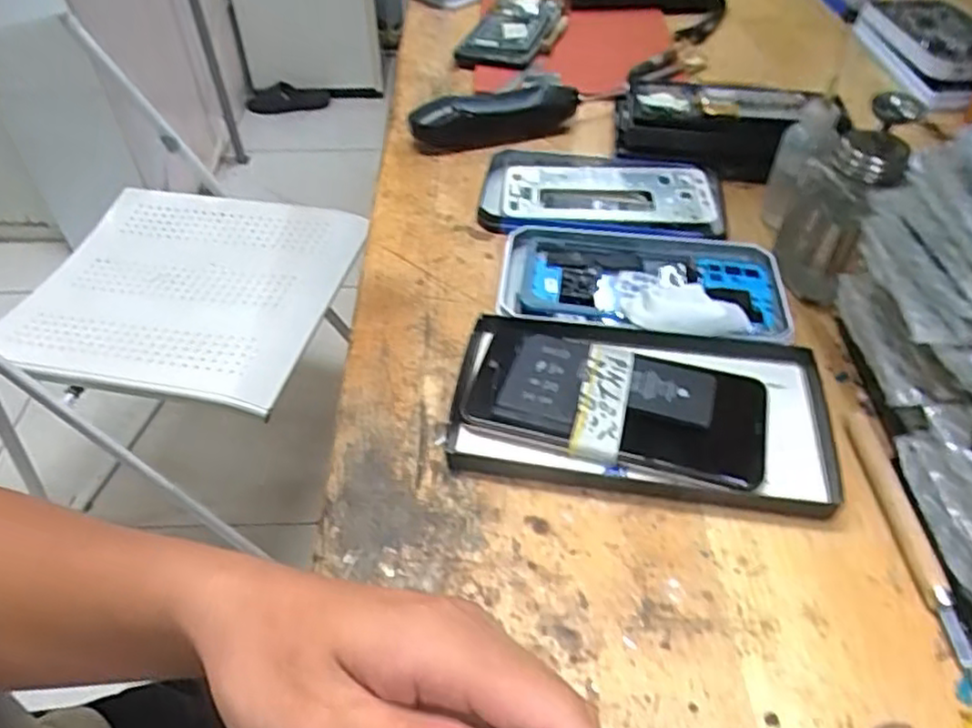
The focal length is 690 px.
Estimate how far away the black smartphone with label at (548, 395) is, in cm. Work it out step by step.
Edge pixels: (478, 371), (764, 439)
Actual span ≈ 15.7 cm
Apparent span = √((764 − 478)² + (439 − 371)²) = 294 px
Distance from the camera = focal length × actual span ÷ apparent span = 690 × 15.7 ÷ 294 = 36.8 cm
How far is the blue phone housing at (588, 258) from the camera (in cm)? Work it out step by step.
Edge pixels: (501, 267), (786, 295)
Actual span ≈ 18.4 cm
Apparent span = √((786 − 501)² + (295 − 267)²) = 286 px
Distance from the camera = focal length × actual span ÷ apparent span = 690 × 18.4 ÷ 286 = 44.4 cm
